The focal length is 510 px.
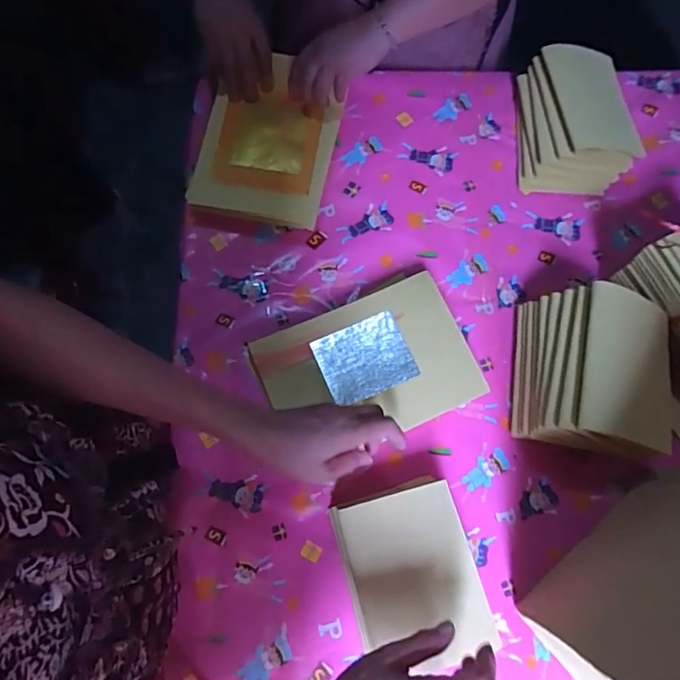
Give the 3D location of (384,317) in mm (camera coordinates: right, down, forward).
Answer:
(52, -27, 595)

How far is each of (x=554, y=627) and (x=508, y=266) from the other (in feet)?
1.33

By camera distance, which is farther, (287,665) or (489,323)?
(489,323)

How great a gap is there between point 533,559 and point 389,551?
0.587 feet

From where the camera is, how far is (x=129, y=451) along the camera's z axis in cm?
46.0

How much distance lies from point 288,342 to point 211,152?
272 millimetres

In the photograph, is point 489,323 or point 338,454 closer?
point 338,454

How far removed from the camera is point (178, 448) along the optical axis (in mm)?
581

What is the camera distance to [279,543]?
1.852 ft

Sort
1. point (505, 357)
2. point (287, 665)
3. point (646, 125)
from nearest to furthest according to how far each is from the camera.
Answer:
point (287, 665), point (505, 357), point (646, 125)

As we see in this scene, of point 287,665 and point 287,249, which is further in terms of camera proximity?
point 287,249

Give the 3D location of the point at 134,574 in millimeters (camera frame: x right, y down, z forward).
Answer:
(-161, 183, 400)

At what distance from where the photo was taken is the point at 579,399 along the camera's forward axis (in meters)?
0.51

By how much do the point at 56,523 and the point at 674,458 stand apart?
62.2cm

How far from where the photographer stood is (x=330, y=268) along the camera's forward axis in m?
0.65

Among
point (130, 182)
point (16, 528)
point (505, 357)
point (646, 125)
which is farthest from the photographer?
point (130, 182)

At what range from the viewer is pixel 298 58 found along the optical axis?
64.1 cm

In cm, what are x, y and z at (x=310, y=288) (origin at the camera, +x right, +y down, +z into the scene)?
(-3.7, -6.6, 64.5)

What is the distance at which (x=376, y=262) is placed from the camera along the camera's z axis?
655 millimetres

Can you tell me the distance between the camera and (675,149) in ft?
2.30

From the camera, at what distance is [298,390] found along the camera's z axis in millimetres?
581

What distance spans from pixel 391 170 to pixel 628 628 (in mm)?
562

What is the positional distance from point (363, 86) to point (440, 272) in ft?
0.96
